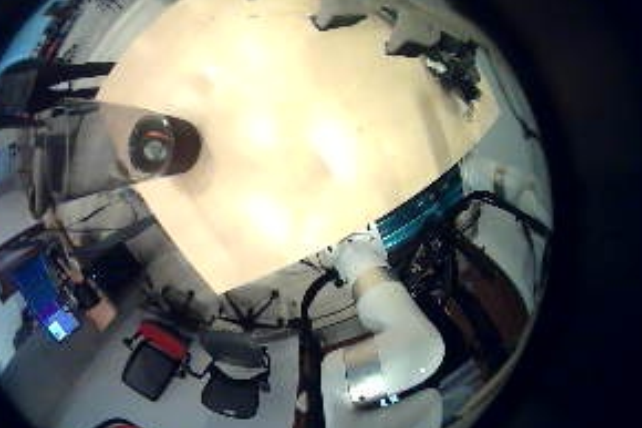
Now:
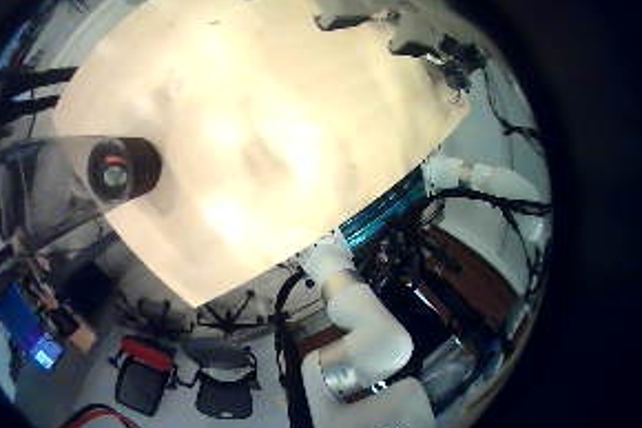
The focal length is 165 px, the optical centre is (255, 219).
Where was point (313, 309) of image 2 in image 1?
[333, 319]
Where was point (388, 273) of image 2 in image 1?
[420, 284]
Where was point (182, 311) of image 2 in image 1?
[205, 303]
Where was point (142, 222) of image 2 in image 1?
[178, 202]
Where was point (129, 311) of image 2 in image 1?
[153, 296]
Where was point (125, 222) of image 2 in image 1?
[160, 201]
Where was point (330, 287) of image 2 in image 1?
[363, 284]
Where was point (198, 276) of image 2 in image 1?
[228, 259]
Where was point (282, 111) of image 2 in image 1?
[319, 100]
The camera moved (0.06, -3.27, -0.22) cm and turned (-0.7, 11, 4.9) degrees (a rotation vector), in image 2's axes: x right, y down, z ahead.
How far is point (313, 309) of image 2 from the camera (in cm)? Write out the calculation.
In image 1: (333, 319)
Lens distortion: too large to triangulate
Depth by eye ≈ 159.8 cm
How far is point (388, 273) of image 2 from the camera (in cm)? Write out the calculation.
In image 1: (420, 284)
Lens distortion: too large to triangulate
Depth by eye ≈ 54.5 cm
